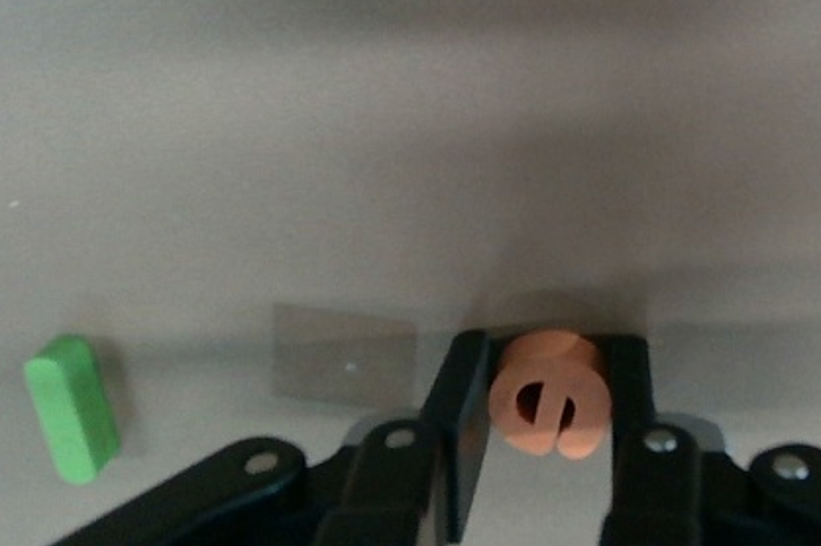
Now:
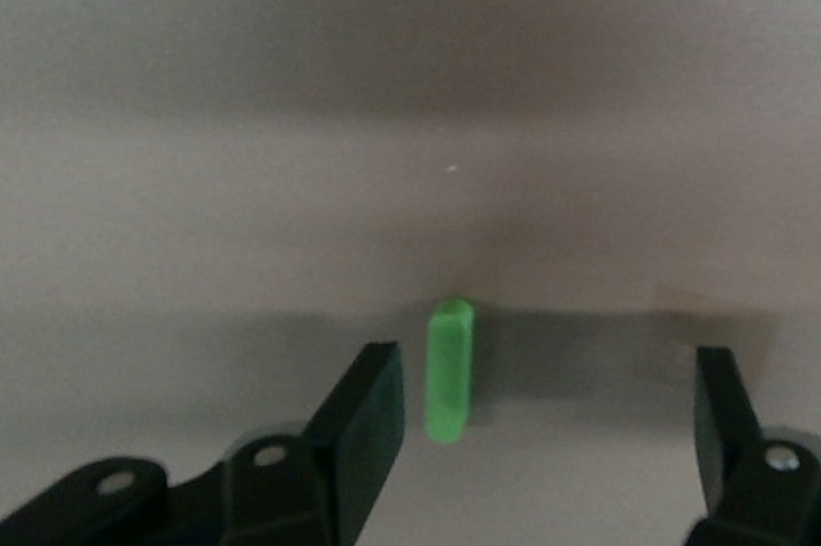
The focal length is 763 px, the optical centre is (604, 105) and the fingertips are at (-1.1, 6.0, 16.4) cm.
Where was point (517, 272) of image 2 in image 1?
[123, 303]
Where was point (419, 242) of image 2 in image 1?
[7, 284]
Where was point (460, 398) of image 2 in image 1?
[78, 440]
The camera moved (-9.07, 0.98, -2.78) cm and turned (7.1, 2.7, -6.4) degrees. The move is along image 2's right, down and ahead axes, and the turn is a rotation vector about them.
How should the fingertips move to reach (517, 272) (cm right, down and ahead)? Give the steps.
Match in image 1: (123, 303)
Lens distortion: small
With the camera's turn undone = (123, 303) rotated by (-7.1, -2.7, 6.4) degrees = (25, 354)
Shift in x = 25 - 517 = -492 px
Pixels from centre = 25 - 604 = -579 px
Depth = (focal length * move right - pixels from centre * move ahead) / shift = (763 * (-9.07) - (-579) * (-2.78)) / (-492) = (-6920.41 - 1609.62) / (-492) = -8530.03 / (-492) = 17.3 cm
Right of the camera = (x - centre x) * depth / focal length = (517 - 604) * 17.3 / 763 = -2.0 cm
Down from the camera = (y - centre y) * depth / focal length = (272 - 105) * 17.3 / 763 = 3.8 cm
Offset = (right, down, depth) - fingertips = (-2.0, 3.8, 17.3) - (-1.1, 6.0, 16.4) = (-0.9, -2.2, 0.9) cm
Would the fingertips close on that exact spot? no
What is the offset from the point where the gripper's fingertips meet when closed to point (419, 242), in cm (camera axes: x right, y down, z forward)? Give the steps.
Match in image 1: (7, 284)
Lens distortion: small
With the camera's turn undone = (7, 284) rotated by (-7.1, -2.7, 6.4) degrees = (-98, 320)
Shift in x = -98 - 419 = -517 px
Pixels from centre = -98 - 604 = -702 px
Depth = (focal length * move right - pixels from centre * move ahead) / shift = (763 * (-9.07) - (-702) * (-2.78)) / (-517) = (-6920.41 - 1951.56) / (-517) = -8871.97 / (-517) = 17.2 cm
Right of the camera = (x - centre x) * depth / focal length = (419 - 604) * 17.2 / 763 = -4.2 cm
Down from the camera = (y - centre y) * depth / focal length = (242 - 105) * 17.2 / 763 = 3.1 cm
Offset = (right, down, depth) - fingertips = (-4.2, 3.1, 17.2) - (-1.1, 6.0, 16.4) = (-3.1, -2.9, 0.8) cm
Would the fingertips close on that exact spot? no
